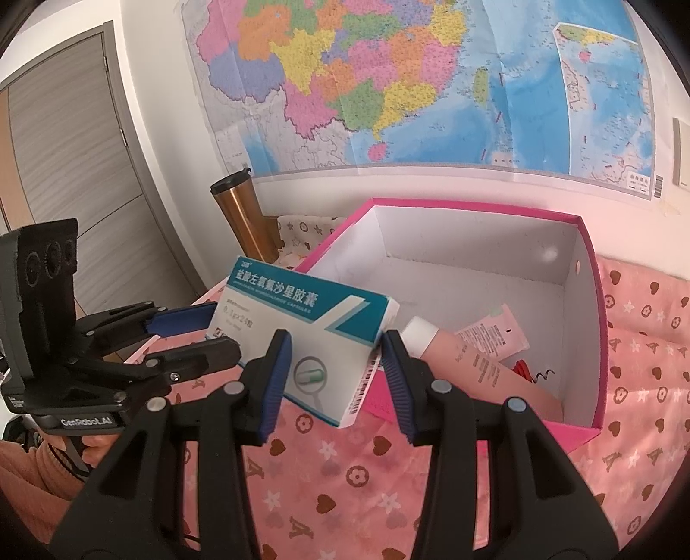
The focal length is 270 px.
Work out which of the point at 386,176 and the point at 175,230 is closer to the camera. Answer in a sentence.
Answer:
Comparing the point at 386,176 with the point at 175,230, the nearer to the camera is the point at 386,176.
What is the distance between the camera and the point at 480,390? Answer in a sentence.
Answer:
From the viewpoint of this photo, the point at 480,390 is 6.0in away.
Estimate the camera's range to the point at 497,312. Answer in a sentence.
Answer:
The point at 497,312 appears at a camera distance of 8.7in.
please estimate depth for the point at 170,195
Answer in a sentence.
Answer:
The estimated depth of the point at 170,195 from the camera is 46.4in.
Checking: how far is the point at 394,146 from my camera right now? Answer in a sentence.
Answer:
Measured from the camera, the point at 394,146 is 13.5in away.
Depth to the point at 149,286, please. Answer in a sentence.
Answer:
In camera coordinates, the point at 149,286 has a depth of 46.7in.
Distance, the point at 175,230 to the point at 170,195? Answer in a sentence.
Answer:
The point at 175,230 and the point at 170,195 are 7.6in apart.
